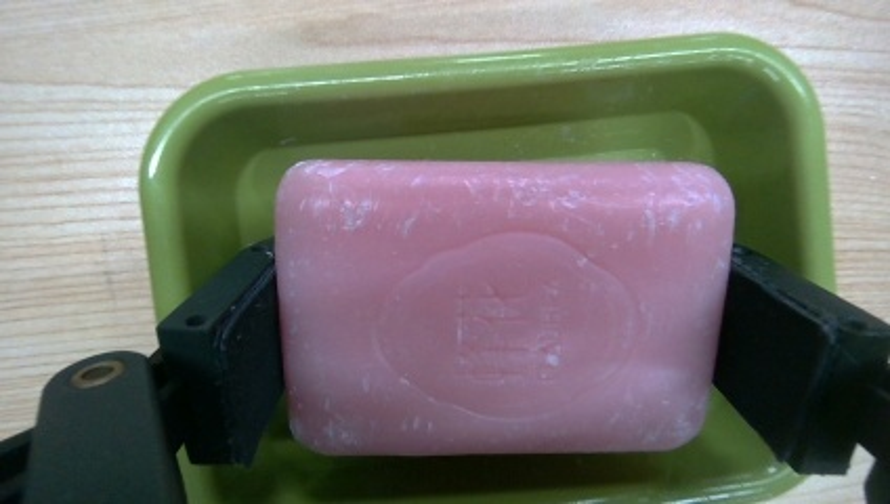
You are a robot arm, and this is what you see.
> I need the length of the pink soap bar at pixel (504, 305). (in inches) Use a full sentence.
The real-world length of the pink soap bar at pixel (504, 305) comes to approximately 2.9in.
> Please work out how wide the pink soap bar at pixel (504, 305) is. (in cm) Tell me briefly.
The pink soap bar at pixel (504, 305) is roughly 4.8cm across.
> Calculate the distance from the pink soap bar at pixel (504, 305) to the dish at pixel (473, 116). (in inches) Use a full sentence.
Between the pink soap bar at pixel (504, 305) and the dish at pixel (473, 116), the distance is 1.7in.
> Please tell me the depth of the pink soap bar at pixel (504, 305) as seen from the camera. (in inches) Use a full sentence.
From where the picture was taken, the pink soap bar at pixel (504, 305) is about 2.9in away.
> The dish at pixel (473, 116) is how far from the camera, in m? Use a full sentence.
The dish at pixel (473, 116) has a depth from the camera of 0.096m.
